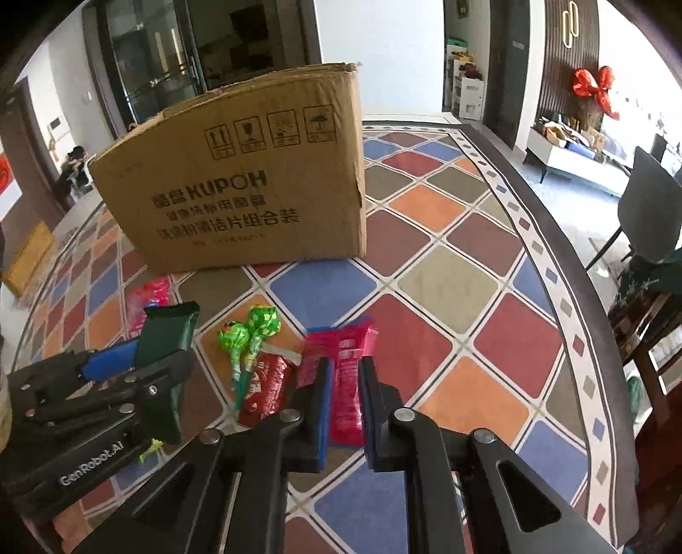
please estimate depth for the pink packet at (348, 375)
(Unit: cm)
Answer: Roughly 14.7cm.
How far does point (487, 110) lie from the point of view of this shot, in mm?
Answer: Around 2310mm.
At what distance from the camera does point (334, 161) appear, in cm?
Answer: Maybe 14.4cm.
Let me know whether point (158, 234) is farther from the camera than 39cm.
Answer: No
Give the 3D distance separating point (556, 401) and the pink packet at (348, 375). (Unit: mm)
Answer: Looks like 154mm.
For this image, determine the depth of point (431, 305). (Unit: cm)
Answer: I'd say 19.1cm.
